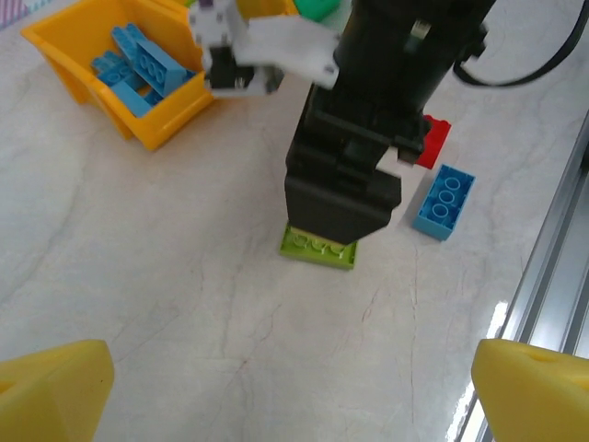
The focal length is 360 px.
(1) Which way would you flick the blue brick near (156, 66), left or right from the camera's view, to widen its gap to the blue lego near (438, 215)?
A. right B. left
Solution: B.
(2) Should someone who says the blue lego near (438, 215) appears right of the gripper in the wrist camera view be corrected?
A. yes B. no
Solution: B.
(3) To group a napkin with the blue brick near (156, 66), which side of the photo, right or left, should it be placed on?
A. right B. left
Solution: B.
